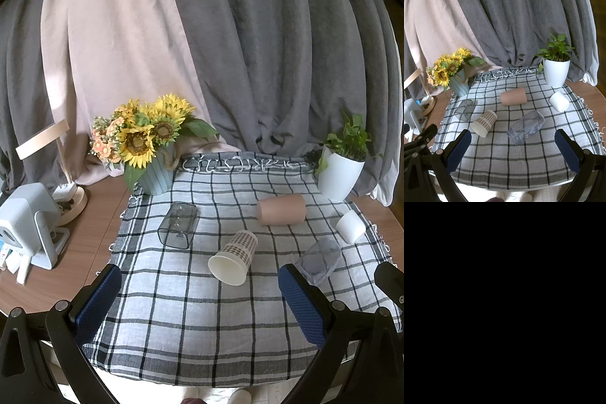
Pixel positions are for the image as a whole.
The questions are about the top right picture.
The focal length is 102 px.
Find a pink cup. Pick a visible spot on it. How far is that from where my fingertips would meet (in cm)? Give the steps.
Where the fingertips would meet: at (513, 128), depth ≈ 12.9 cm
Pink cup: at (513, 96), depth ≈ 42.4 cm
Ahead = object depth - fingertip depth = 42.4 - 12.9 = 29.5 cm
Right of the fingertips ≈ 0.4 cm
Down from the fingertips ≈ -5.4 cm
Distance = √(ahead² + right² + down²) = √(29.5² + 0.4² + (-5.4)²) = 30.0 cm
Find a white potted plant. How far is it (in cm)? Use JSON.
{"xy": [556, 73], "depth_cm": 44.4}
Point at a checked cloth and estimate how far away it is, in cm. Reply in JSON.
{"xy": [511, 156], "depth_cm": 29.8}
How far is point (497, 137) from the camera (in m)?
0.358
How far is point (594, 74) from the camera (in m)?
0.446
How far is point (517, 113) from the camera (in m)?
0.425
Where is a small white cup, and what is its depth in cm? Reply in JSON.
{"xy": [559, 101], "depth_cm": 36.7}
